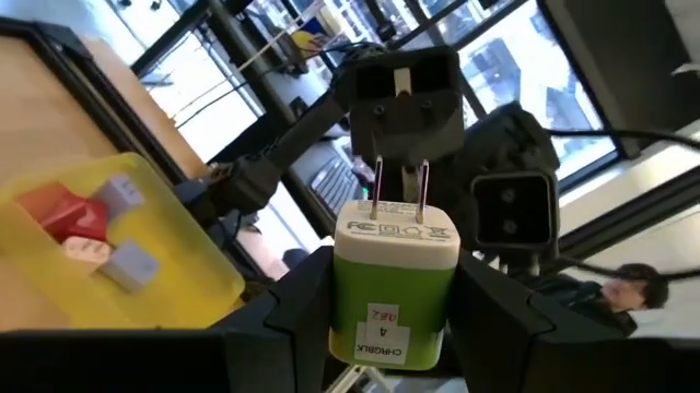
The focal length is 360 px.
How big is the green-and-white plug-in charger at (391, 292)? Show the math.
Real span ≈ 4.5 cm
Edge pixels: (385, 367), (400, 203)
Span in the image = √((400 − 385)² + (367 − 203)²) = 165 px
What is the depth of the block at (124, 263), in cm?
42.1
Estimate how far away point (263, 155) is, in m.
0.556
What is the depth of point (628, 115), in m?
2.943
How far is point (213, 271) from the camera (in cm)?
53.9
